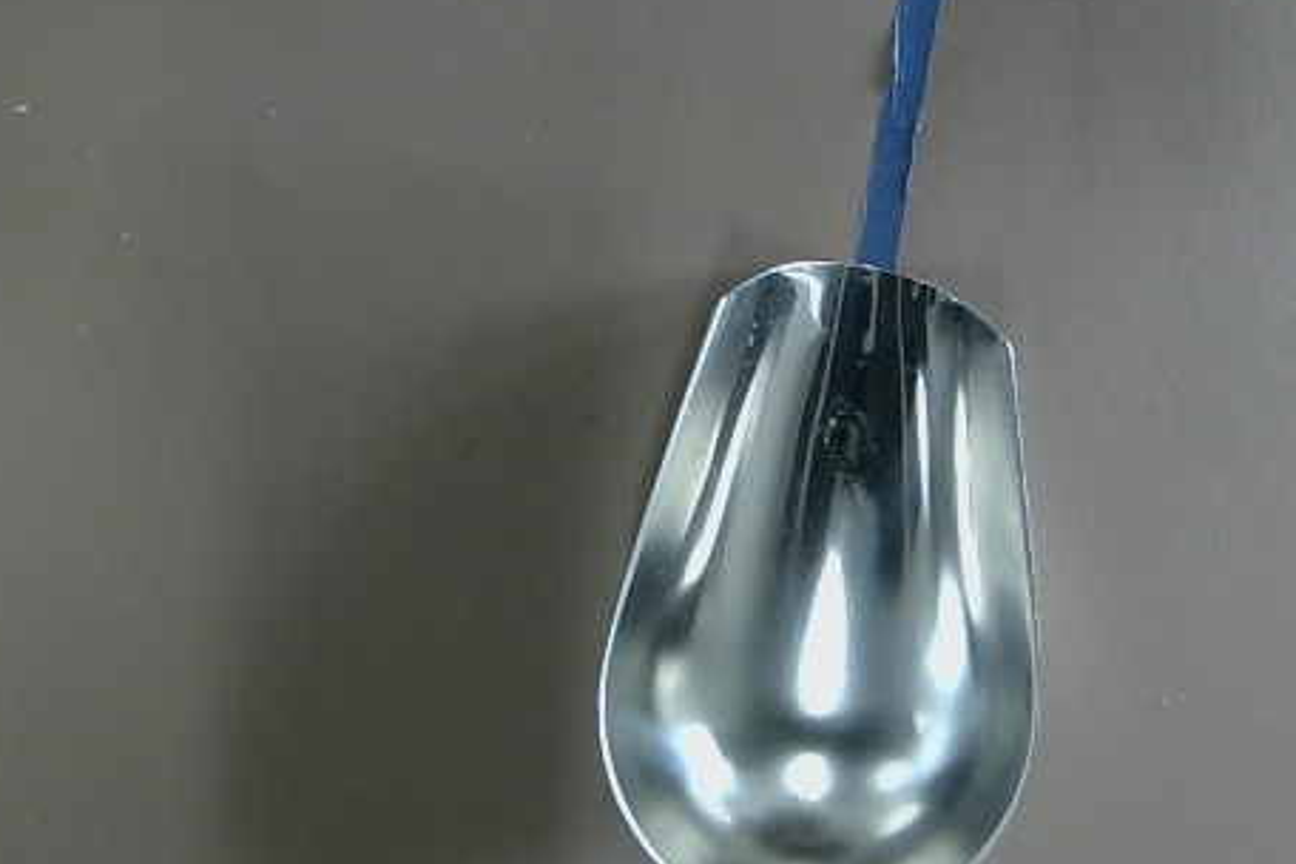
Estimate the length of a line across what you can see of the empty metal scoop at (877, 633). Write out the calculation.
Real size ≈ 9.8 cm
Edges: (609, 633), (1035, 633)
Size in the image = 1035 - 609 = 426 px
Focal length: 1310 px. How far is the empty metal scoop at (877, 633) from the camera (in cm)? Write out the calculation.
Depth = focal length × real size / size in the image = 1310 × 9.8 / 426 = 30.1 cm
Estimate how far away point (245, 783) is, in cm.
33.2
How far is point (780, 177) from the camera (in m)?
0.32
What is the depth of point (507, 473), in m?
0.33
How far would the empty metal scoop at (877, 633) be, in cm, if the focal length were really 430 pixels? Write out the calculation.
Depth = focal length × real size / size in the image = 430 × 9.8 / 426 = 9.9 cm
